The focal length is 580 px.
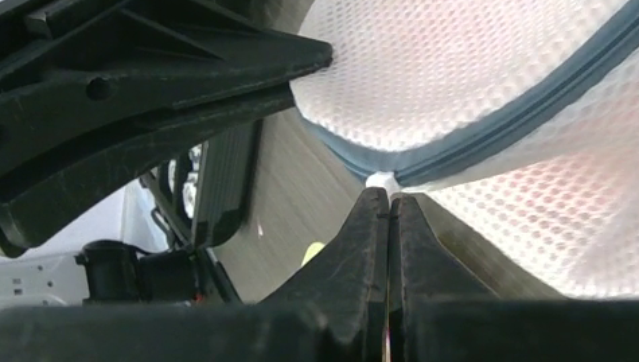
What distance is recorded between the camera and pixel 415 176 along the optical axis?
0.15m

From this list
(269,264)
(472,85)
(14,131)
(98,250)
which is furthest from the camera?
(98,250)

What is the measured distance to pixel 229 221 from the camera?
601mm

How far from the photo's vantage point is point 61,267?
627 mm

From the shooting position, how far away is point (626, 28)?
0.13 m

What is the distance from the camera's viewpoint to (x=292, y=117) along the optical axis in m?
0.52

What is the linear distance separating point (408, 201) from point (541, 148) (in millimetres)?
40

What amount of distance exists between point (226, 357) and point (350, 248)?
0.07 meters

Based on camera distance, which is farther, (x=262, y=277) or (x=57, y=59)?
(x=262, y=277)

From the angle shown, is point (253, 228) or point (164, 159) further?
point (253, 228)

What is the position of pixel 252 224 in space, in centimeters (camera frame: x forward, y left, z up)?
(60.7, 6.5, -4.2)

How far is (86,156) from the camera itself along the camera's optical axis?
0.678ft

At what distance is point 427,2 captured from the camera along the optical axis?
187 mm

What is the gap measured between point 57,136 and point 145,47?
49 millimetres

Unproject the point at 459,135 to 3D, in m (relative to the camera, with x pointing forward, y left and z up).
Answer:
(0.148, -0.037, 0.012)

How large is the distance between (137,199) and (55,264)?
311 mm

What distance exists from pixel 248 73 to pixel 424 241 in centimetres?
12.4

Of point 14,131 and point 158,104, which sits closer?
point 14,131

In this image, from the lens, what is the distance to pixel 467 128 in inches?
5.80

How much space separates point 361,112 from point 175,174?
0.47 m

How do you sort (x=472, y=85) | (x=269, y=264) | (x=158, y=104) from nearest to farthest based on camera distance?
(x=472, y=85) → (x=158, y=104) → (x=269, y=264)

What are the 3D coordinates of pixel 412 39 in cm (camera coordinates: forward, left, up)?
(18.4, -3.0, 4.6)

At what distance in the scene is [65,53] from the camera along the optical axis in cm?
20.7
